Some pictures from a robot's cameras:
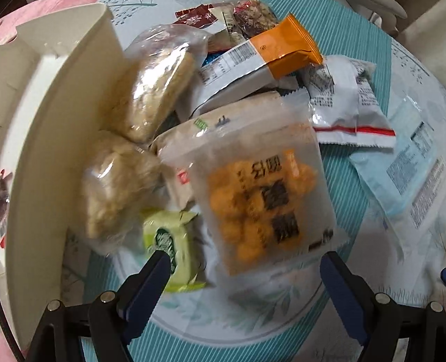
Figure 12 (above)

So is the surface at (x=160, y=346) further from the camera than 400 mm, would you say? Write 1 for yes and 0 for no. 0
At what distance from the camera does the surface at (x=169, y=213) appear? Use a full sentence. In camera coordinates, the surface at (x=169, y=213) has a depth of 169 mm.
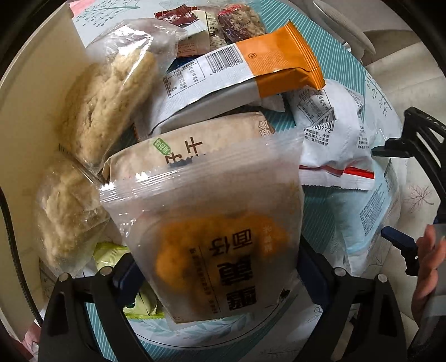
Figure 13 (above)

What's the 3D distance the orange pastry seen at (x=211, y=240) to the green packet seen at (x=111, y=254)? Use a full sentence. The segment joining the orange pastry seen at (x=211, y=240) and the green packet seen at (x=111, y=254) has a length of 81 mm.
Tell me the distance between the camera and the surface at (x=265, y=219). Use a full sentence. From the lens, the surface at (x=265, y=219) is about 70 mm away.
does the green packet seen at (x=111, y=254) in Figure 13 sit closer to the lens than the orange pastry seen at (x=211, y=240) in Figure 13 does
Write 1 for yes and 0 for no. 0
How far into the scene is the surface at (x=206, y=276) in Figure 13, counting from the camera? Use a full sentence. Along the camera's viewing axis, the surface at (x=206, y=276) in Figure 13 is 71 mm out.
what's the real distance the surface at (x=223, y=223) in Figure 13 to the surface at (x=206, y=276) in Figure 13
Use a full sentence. Between the surface at (x=223, y=223) in Figure 13 and the surface at (x=206, y=276) in Figure 13, the distance is 27 mm.
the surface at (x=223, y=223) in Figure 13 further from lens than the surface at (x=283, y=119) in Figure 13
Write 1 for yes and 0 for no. 0
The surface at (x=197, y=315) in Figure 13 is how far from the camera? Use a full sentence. The range from the camera to the surface at (x=197, y=315) in Figure 13 is 78 mm.
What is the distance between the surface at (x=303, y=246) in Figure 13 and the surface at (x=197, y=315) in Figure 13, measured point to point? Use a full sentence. The direct distance between the surface at (x=303, y=246) in Figure 13 and the surface at (x=197, y=315) in Figure 13 works out to 72 mm.
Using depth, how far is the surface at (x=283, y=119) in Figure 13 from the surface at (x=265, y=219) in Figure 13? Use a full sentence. Taking depth into account, the surface at (x=283, y=119) in Figure 13 and the surface at (x=265, y=219) in Figure 13 are 80 mm apart.
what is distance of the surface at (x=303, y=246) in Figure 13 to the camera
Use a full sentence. Relative to the camera, the surface at (x=303, y=246) in Figure 13 sits at a depth of 85 mm.
